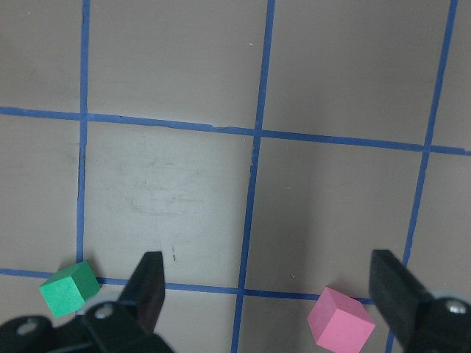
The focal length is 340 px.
In the image, the sideways direction away from the pink cube at (341, 323) for the gripper is left.
To line up with the gripper, the green cube at (72, 284) must be moved to the right in this image.
